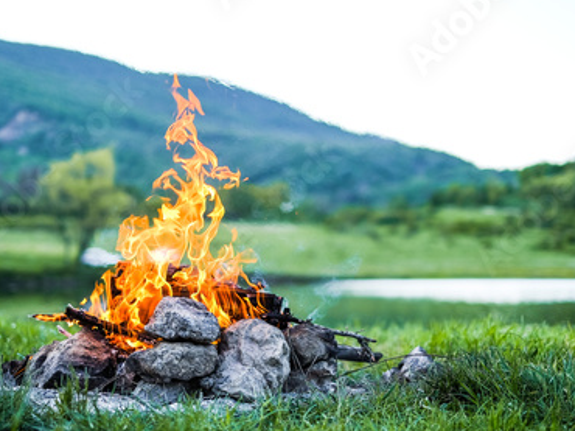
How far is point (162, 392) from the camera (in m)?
3.87
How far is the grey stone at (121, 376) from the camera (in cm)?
401.2
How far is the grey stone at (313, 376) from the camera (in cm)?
429.7
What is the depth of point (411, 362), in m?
4.39
